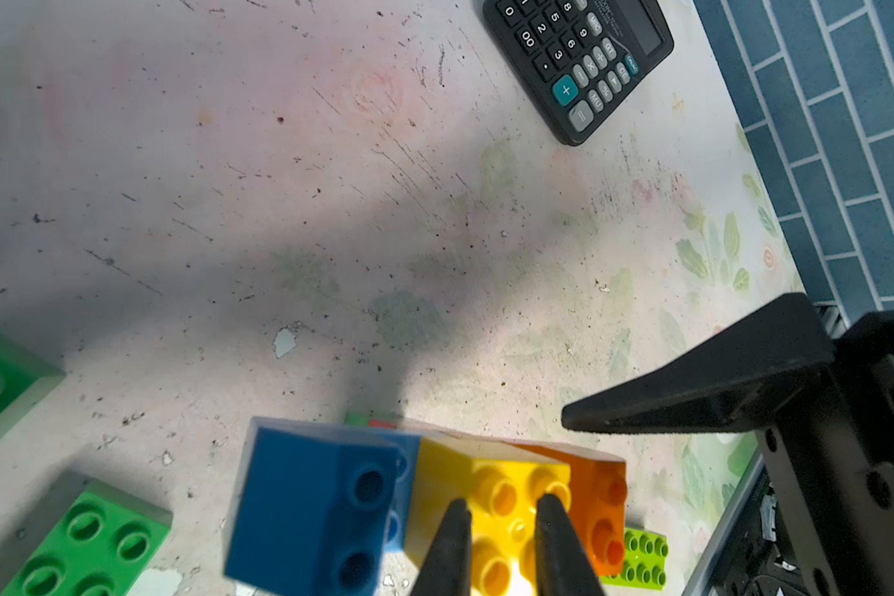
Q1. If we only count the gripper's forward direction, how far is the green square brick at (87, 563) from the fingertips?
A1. approximately 0.025 m

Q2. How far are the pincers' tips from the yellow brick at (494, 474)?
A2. approximately 0.010 m

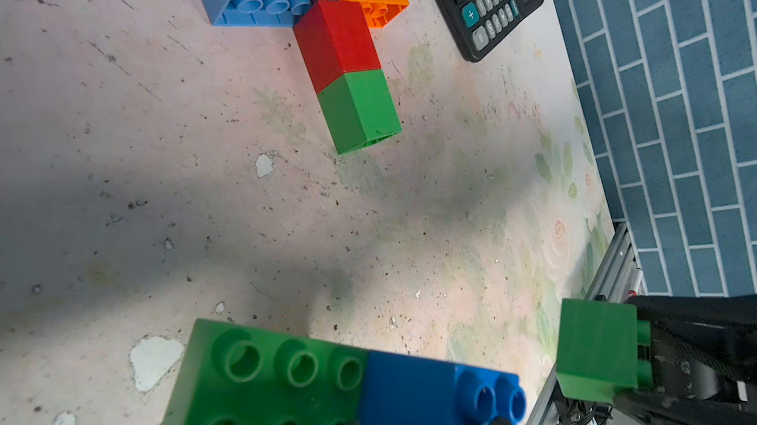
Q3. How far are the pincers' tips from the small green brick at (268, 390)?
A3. approximately 0.042 m

